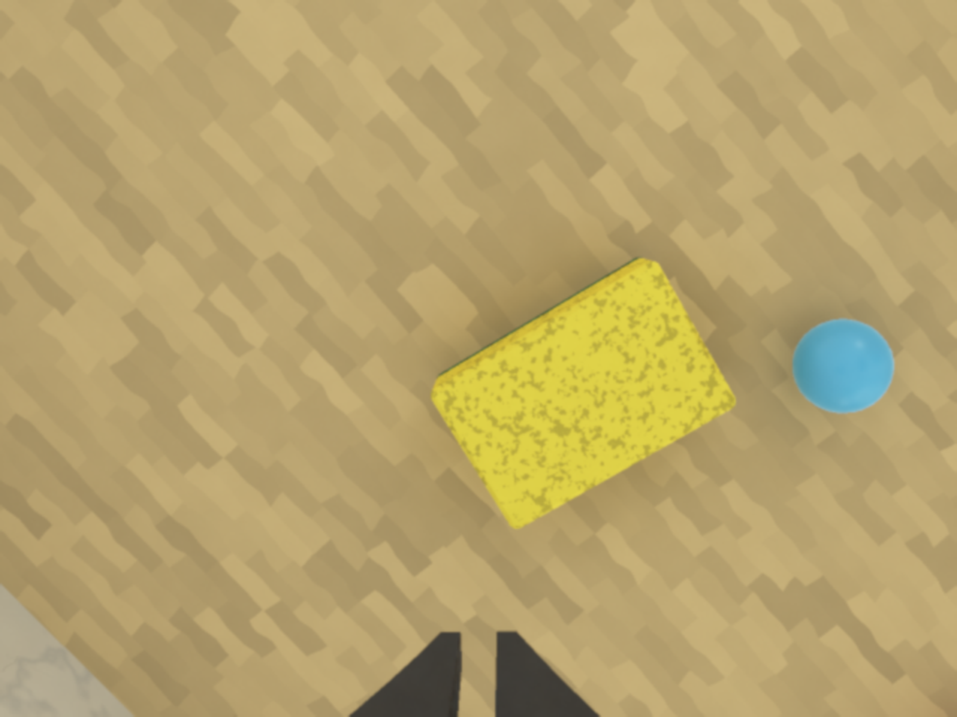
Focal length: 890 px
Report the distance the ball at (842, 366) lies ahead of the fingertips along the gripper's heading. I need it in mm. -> 198
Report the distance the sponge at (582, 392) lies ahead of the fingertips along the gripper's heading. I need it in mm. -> 197
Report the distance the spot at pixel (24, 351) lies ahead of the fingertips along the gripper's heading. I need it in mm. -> 234
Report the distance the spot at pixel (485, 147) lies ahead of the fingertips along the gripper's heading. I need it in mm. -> 235
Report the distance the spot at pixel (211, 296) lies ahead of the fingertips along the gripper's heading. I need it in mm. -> 234
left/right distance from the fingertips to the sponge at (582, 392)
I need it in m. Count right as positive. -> +0.034
